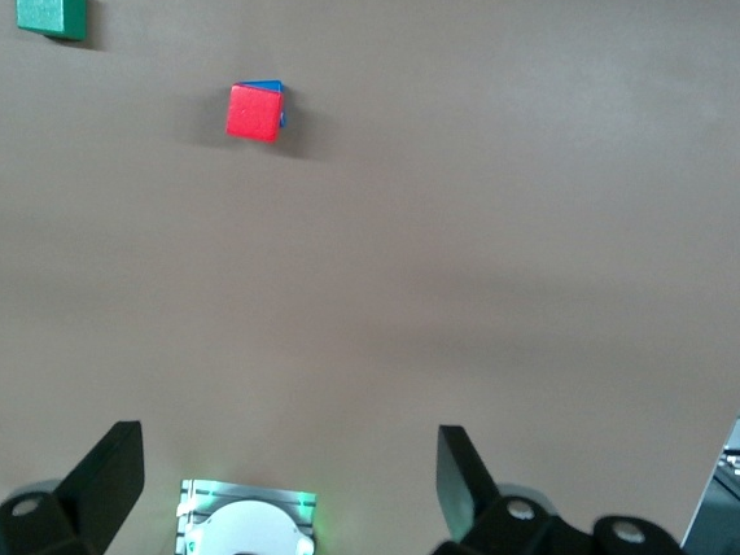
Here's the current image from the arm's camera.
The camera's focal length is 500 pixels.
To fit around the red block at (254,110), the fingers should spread 5.2 cm.
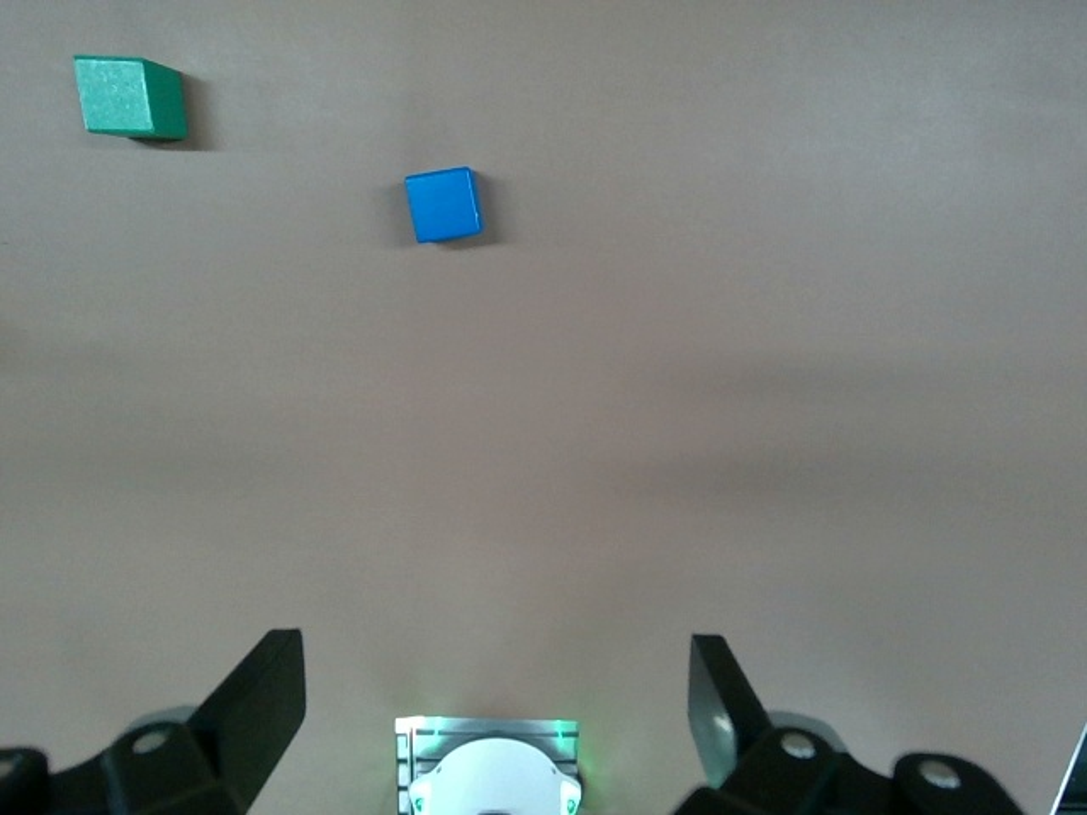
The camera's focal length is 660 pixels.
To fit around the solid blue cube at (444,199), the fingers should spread 5.0 cm.
